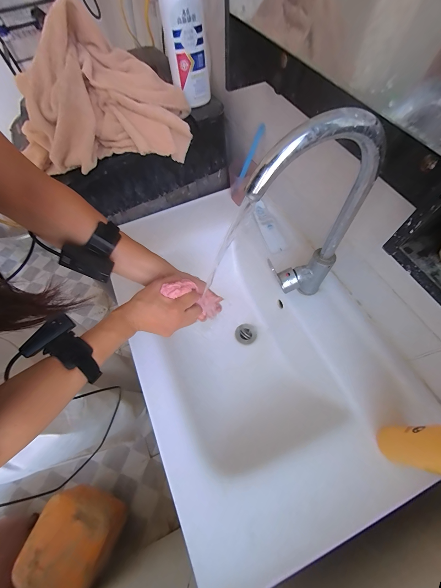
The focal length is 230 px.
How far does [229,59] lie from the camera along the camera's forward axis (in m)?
0.45

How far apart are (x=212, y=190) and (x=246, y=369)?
0.54 meters

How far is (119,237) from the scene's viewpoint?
38.4cm

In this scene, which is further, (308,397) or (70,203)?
(308,397)

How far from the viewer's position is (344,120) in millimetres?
231

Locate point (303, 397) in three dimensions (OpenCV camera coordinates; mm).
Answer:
(184, 232, 487)

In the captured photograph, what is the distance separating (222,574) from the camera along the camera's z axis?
0.29 meters

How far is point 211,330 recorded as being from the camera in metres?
0.63

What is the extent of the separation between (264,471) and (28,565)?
935mm

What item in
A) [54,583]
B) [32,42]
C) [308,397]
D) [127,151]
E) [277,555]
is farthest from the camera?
[32,42]

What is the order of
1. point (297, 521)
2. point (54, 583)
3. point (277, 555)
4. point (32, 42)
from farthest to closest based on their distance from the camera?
point (32, 42), point (54, 583), point (297, 521), point (277, 555)

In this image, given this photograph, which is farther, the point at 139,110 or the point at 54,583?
the point at 54,583

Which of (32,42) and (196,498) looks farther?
(32,42)

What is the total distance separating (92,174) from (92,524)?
107.4 centimetres

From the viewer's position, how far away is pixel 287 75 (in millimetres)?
448

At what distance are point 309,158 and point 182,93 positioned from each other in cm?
34.4

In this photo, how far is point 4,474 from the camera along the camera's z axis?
0.35 meters

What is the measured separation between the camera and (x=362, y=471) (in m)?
0.36

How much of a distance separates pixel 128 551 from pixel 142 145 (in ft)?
4.33

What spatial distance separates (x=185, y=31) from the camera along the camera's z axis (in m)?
0.50

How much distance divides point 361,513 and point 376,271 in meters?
0.40

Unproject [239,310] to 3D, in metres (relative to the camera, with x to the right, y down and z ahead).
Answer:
(0.054, 0.054, 0.655)

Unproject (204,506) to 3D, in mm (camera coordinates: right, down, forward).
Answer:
(-26, 345, 336)
